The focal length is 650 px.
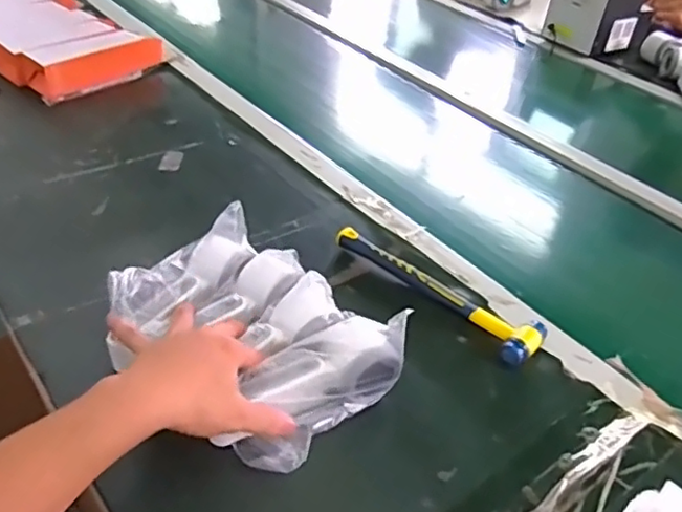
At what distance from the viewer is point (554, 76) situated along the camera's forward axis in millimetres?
1333

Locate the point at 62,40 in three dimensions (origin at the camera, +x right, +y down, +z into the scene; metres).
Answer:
(-0.443, -0.342, 1.032)

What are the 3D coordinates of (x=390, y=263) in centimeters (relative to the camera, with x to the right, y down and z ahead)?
(5.3, 0.8, 70.3)

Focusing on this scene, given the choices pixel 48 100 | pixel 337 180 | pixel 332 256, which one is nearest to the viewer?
pixel 332 256

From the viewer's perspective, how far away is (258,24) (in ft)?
7.11

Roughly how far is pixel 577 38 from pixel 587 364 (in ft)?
2.86

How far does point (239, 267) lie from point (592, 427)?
0.35 metres

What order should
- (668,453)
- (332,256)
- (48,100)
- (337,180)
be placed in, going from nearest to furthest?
1. (668,453)
2. (332,256)
3. (337,180)
4. (48,100)

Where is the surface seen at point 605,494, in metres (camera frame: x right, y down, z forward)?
(0.203, 0.184, 0.501)

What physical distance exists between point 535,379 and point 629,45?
0.97 meters

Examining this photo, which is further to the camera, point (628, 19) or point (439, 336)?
point (628, 19)

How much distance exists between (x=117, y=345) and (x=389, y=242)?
32.1cm

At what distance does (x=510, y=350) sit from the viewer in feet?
1.99

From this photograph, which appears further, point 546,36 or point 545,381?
point 546,36

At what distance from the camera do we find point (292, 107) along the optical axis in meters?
2.42

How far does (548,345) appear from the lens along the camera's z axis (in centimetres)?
62.8

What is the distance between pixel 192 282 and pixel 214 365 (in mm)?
147

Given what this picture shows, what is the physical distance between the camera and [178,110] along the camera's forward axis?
0.97 metres

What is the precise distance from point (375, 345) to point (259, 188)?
0.36 meters

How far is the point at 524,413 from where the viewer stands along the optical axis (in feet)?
1.86

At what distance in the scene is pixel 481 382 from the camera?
592 millimetres

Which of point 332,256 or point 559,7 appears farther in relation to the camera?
point 559,7

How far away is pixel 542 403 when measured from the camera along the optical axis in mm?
579
